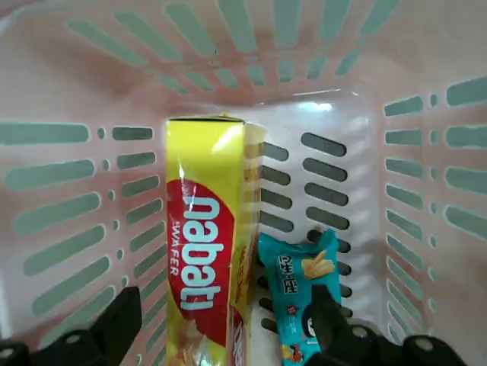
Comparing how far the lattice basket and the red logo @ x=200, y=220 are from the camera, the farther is the lattice basket.
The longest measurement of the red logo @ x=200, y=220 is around 72 mm.
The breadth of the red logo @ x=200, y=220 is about 29 mm.
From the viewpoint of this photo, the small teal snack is 190 mm away.
